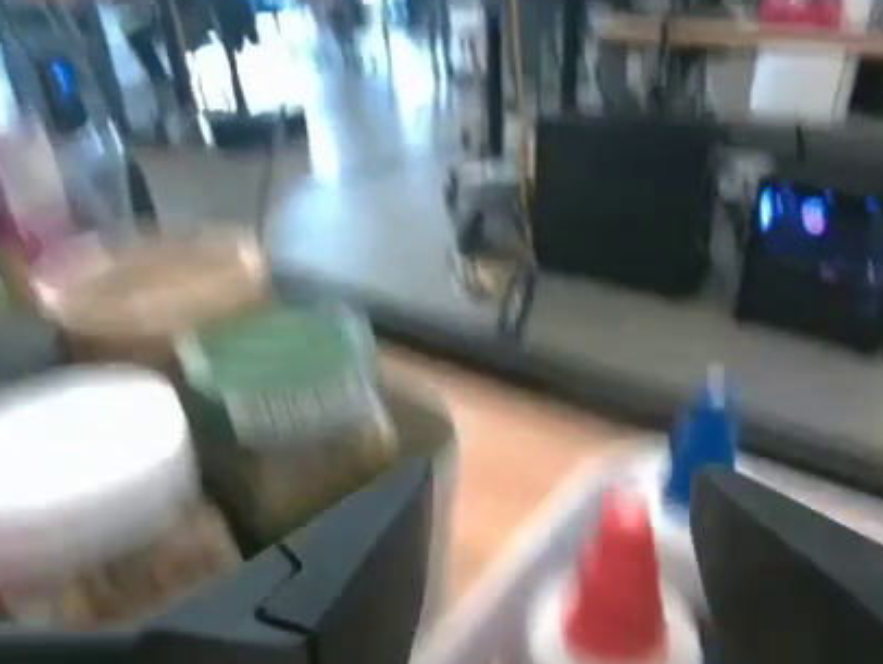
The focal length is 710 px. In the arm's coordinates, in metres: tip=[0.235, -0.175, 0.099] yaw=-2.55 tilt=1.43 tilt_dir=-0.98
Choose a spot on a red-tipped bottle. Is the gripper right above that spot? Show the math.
Red-tipped bottle: at (612, 601)
Where the gripper would land: (573, 570)
Gap right in the picture ≈ 0.004 m
Gap up in the picture ≈ -0.015 m
Picture right, in the arm's axes = (cos(yaw), sin(yaw)) = (cos(-2.55), sin(-2.55)) = (-0.830, -0.558)
Picture up, in the arm's axes = (-sin(yaw), cos(yaw)) = (0.558, -0.830)
Move = gap right × picture right + gap up × picture up = 0.004 × (-0.830, -0.558) + (-0.015) × (0.558, -0.830) = (-0.012, 0.010) m
Target = tip + move = (0.235, -0.175) + (-0.012, 0.010) = (0.223, -0.165) m
Length of the move = √((-0.012)² + 0.010²) = 0.016 m
Lined up (within 0.02 m)? 0.016 < 0.02, so yes
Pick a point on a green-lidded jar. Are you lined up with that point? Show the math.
Green-lidded jar: at (277, 395)
Where the gripper would land: (573, 570)
Gap right in the picture ≈ -0.060 m
Gap up in the picture ≈ 0.042 m
Picture right, in the arm's axes = (cos(yaw), sin(yaw)) = (cos(-2.55), sin(-2.55)) = (-0.830, -0.558)
Picture up, in the arm's axes = (-sin(yaw), cos(yaw)) = (0.558, -0.830)
Move = gap right × picture right + gap up × picture up = -0.060 × (-0.830, -0.558) + 0.042 × (0.558, -0.830) = (0.073, -0.001) m
Target = tip + move = (0.235, -0.175) + (0.073, -0.001) = (0.308, -0.176) m
Length of the move = √(0.073² + (-0.001)²) = 0.073 m
Lined up (within 0.02 m)? 0.073 ≥ 0.02, so no
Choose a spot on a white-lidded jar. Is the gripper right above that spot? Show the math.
White-lidded jar: at (59, 493)
Where the gripper would land: (573, 570)
Gap right in the picture ≈ -0.086 m
Gap up in the picture ≈ 0.006 m
Picture right, in the arm's axes = (cos(yaw), sin(yaw)) = (cos(-2.55), sin(-2.55)) = (-0.830, -0.558)
Picture up, in the arm's axes = (-sin(yaw), cos(yaw)) = (0.558, -0.830)
Move = gap right × picture right + gap up × picture up = -0.086 × (-0.830, -0.558) + 0.006 × (0.558, -0.830) = (0.075, 0.043) m
Target = tip + move = (0.235, -0.175) + (0.075, 0.043) = (0.310, -0.132) m
Length of the move = √(0.075² + 0.043²) = 0.086 m
Lined up (within 0.02 m)? 0.086 ≥ 0.02, so no
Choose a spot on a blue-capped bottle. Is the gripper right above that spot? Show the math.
Blue-capped bottle: at (703, 432)
Where the gripper would land: (573, 570)
Gap right in the picture ≈ 0.025 m
Gap up in the picture ≈ 0.019 m
Picture right, in the arm's axes = (cos(yaw), sin(yaw)) = (cos(-2.55), sin(-2.55)) = (-0.830, -0.558)
Picture up, in the arm's axes = (-sin(yaw), cos(yaw)) = (0.558, -0.830)
Move = gap right × picture right + gap up × picture up = 0.025 × (-0.830, -0.558) + 0.019 × (0.558, -0.830) = (-0.010, -0.030) m
Target = tip + move = (0.235, -0.175) + (-0.010, -0.030) = (0.225, -0.205) m
Length of the move = √((-0.010)² + (-0.030)²) = 0.032 m
Lined up (within 0.02 m)? 0.032 ≥ 0.02, so no
